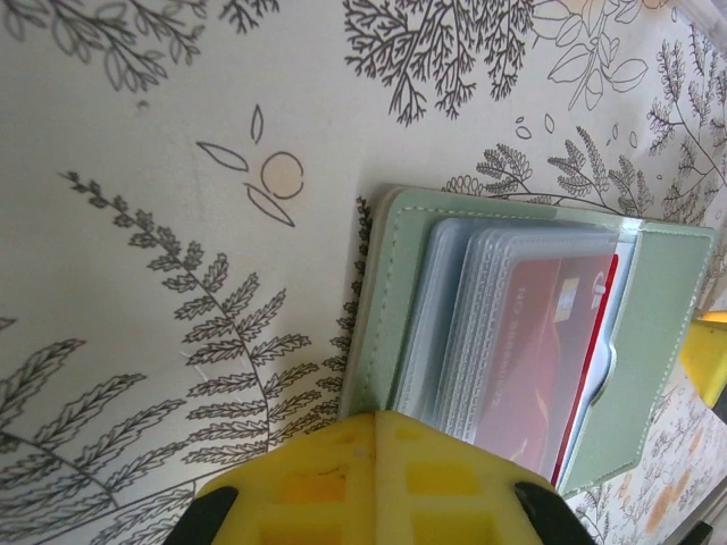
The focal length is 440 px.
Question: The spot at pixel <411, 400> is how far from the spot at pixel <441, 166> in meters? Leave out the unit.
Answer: 0.050

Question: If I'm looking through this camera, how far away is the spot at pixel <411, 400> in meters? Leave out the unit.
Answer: 0.097

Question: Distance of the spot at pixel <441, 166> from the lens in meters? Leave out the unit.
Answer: 0.089

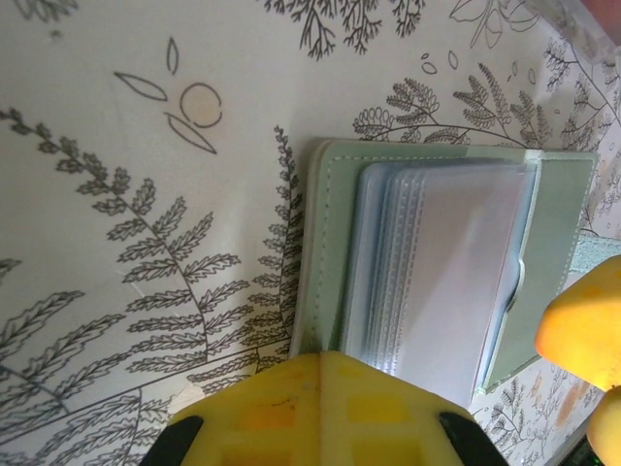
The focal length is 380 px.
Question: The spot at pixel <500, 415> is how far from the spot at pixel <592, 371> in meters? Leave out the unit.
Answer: 0.124

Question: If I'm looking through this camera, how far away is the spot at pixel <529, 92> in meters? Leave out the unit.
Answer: 0.131

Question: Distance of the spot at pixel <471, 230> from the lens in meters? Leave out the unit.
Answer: 0.104

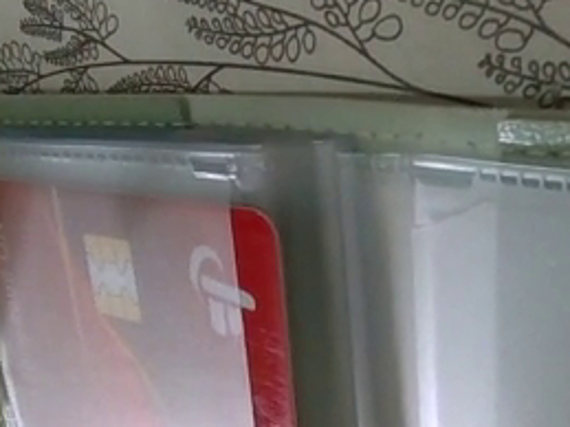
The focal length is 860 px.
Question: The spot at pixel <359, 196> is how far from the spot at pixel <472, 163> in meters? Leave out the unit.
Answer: 0.013

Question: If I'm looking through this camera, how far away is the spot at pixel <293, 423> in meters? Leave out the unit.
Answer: 0.096

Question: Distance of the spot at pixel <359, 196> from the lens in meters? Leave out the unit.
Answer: 0.093

